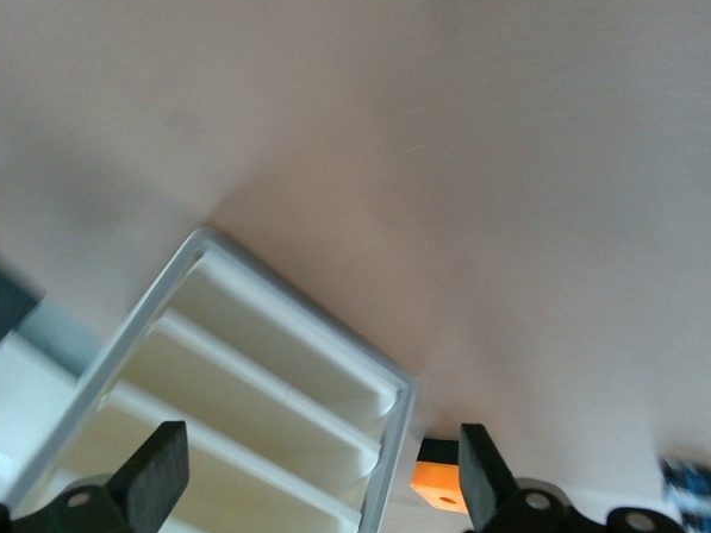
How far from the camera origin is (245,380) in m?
0.406

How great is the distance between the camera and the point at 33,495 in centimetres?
28.2

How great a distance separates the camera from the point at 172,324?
377 mm

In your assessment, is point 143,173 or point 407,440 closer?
point 143,173

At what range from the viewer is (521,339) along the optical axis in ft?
1.276

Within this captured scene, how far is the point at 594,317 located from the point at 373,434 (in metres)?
0.245

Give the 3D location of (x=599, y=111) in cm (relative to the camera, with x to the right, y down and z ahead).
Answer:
(12.4, -7.9, 23.4)

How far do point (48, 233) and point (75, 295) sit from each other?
0.146 m

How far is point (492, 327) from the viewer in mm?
390

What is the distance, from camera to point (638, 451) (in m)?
0.453

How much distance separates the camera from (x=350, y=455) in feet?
1.507

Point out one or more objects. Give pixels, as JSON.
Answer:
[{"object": "drawer fronts", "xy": [242, 400]}]

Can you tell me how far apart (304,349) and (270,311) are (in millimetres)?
58

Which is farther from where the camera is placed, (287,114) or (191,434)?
(191,434)

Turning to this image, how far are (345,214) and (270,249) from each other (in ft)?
0.322

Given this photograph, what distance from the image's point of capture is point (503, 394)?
0.463 meters

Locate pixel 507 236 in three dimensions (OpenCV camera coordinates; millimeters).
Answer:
(103, -21, 313)

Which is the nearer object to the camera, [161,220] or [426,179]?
[426,179]
